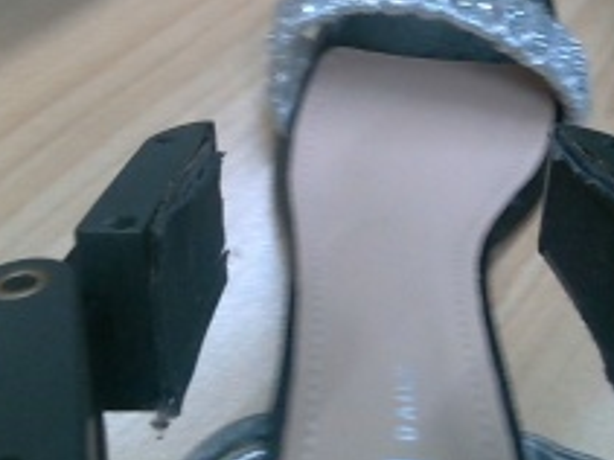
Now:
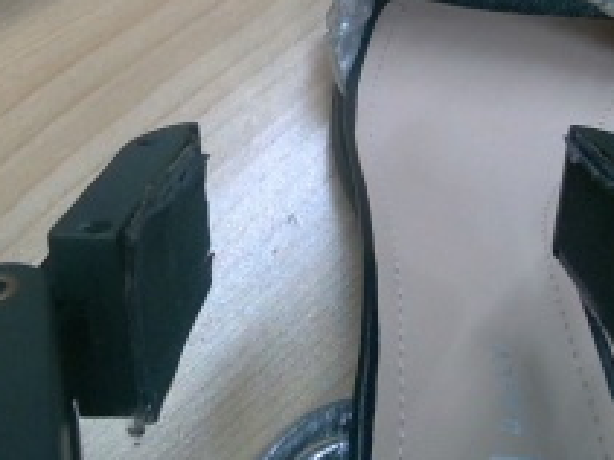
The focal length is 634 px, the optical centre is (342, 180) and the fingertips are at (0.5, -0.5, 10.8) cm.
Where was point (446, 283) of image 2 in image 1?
[361, 308]
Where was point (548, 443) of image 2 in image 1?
[441, 448]
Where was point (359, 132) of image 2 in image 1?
[296, 172]
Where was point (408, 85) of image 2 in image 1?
[343, 128]
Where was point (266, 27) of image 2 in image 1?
[217, 76]
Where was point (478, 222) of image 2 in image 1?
[397, 253]
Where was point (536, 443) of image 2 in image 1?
[430, 448]
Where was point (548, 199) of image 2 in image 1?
[467, 228]
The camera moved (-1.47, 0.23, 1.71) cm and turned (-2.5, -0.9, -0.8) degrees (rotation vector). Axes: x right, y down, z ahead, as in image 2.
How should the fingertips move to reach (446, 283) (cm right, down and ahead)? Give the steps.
Same point in image 1: (361, 308)
Lens distortion: small
With the camera's turn undone = (361, 308) rotated by (2.5, 0.9, 0.8) degrees = (369, 280)
Parallax in x = 369 - 446 = -77 px
Pixels from centre = 369 - 342 = 27 px
Depth = (focal length * move right - pixels from centre * move ahead) / parallax = (634 * (-1.47) - 27 * 1.71) / (-77) = (-931.98 - 46.17) / (-77) = -978.15 / (-77) = 12.7 cm
Right of the camera = (x - centre x) * depth / focal length = (446 - 342) * 12.7 / 634 = 2.1 cm
Down from the camera = (y - centre y) * depth / focal length = (283 - 180) * 12.7 / 634 = 2.1 cm
From the fingertips = (right, down, depth) - fingertips = (2.1, 2.1, 12.7) - (0.5, -0.5, 10.8) = (1.6, 2.6, 1.9) cm
If I closed now, would that point be between the fingertips? no
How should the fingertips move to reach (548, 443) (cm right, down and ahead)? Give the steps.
Same point in image 1: (441, 448)
Lens distortion: small
With the camera's turn undone = (441, 448) rotated by (2.5, 0.9, 0.8) degrees = (446, 418)
Parallax in x = 446 - 548 = -102 px
Pixels from centre = 446 - 342 = 104 px
Depth = (focal length * move right - pixels from centre * move ahead) / parallax = (634 * (-1.47) - 104 * 1.71) / (-102) = (-931.98 - 177.84) / (-102) = -1109.82 / (-102) = 10.9 cm
Right of the camera = (x - centre x) * depth / focal length = (548 - 342) * 10.9 / 634 = 3.5 cm
Down from the camera = (y - centre y) * depth / focal length = (443 - 180) * 10.9 / 634 = 4.5 cm
From the fingertips = (right, down, depth) - fingertips = (3.5, 4.5, 10.9) - (0.5, -0.5, 10.8) = (3.0, 5.0, 0.1) cm
If I closed now, would that point be between the fingertips? no
